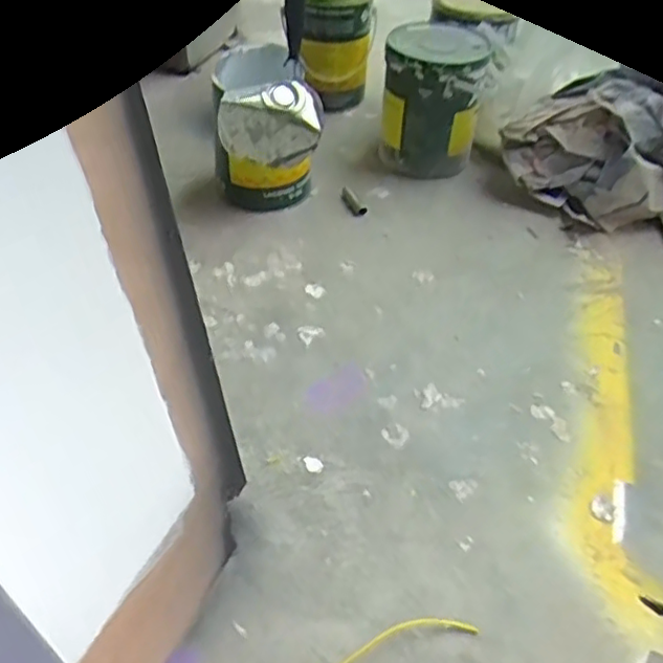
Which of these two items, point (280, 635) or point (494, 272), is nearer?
point (280, 635)

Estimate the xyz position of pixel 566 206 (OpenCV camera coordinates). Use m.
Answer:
(0.380, -0.202, 1.103)

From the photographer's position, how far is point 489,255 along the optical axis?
0.999 metres

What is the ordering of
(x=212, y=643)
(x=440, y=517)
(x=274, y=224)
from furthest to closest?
(x=274, y=224) > (x=440, y=517) > (x=212, y=643)

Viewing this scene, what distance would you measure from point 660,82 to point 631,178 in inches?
8.47

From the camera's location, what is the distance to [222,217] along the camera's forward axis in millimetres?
1098

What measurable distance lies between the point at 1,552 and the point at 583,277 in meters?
0.833

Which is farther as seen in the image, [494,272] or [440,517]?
[494,272]

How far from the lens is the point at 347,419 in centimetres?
79.7

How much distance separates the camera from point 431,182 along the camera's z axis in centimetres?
115.8

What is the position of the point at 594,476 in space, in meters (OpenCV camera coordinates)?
(0.291, 0.160, 0.753)

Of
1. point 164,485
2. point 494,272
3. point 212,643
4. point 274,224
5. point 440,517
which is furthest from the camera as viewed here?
point 274,224

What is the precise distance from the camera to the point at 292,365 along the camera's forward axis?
863 mm

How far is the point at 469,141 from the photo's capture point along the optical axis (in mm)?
1200

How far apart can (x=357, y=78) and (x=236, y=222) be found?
486 mm

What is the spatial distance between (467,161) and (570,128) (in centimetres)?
17.3

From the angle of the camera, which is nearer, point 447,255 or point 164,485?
point 164,485

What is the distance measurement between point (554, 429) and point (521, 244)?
1.118 ft

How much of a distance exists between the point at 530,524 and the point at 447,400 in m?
0.178

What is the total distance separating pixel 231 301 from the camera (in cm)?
95.6

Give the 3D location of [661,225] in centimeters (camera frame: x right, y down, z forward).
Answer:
(53.0, -17.0, 109.6)

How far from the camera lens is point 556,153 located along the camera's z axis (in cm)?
108.4

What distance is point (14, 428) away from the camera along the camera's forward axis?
1.855ft
